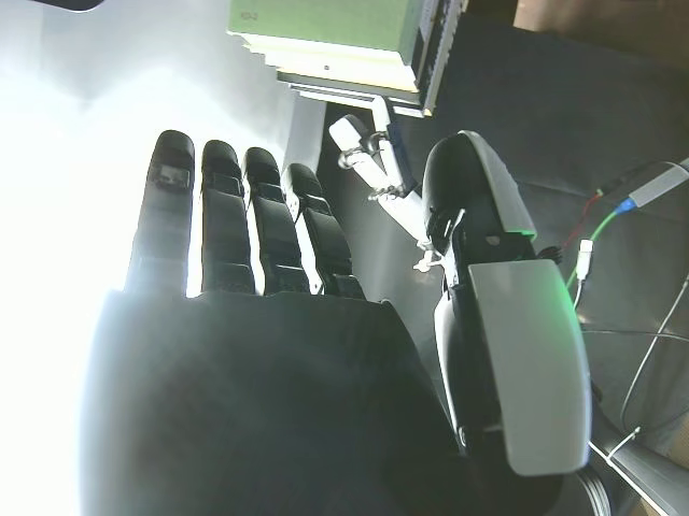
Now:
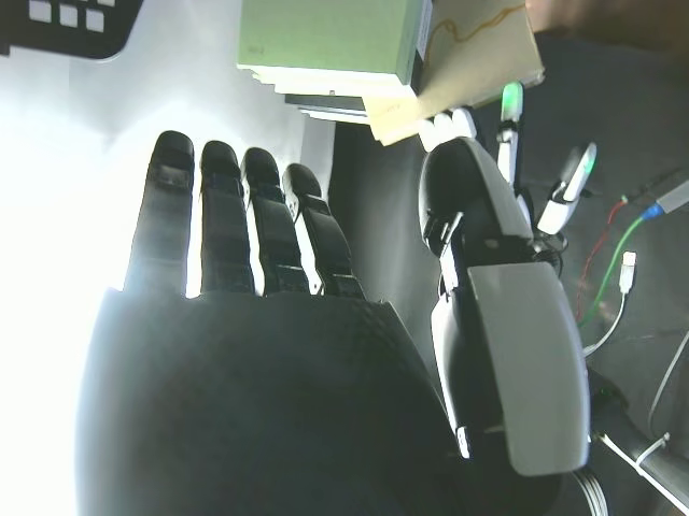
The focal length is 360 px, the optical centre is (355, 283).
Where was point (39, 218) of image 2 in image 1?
[4, 184]
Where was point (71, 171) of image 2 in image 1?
[42, 135]
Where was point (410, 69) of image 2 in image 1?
[412, 49]
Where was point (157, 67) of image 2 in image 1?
[141, 29]
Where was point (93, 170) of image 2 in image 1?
[66, 136]
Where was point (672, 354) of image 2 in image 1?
[645, 353]
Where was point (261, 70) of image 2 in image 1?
[252, 39]
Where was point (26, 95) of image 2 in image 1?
out of view
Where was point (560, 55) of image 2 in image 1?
[553, 53]
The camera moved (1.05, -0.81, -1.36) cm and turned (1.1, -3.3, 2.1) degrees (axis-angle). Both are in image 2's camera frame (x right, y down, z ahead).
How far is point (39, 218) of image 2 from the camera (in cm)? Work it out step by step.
In image 1: (4, 184)
Lens distortion: too large to triangulate
Depth by eye ≈ 34.8 cm
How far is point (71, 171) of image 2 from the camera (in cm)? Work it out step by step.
In image 1: (42, 135)
Lens distortion: too large to triangulate
Depth by eye ≈ 36.3 cm
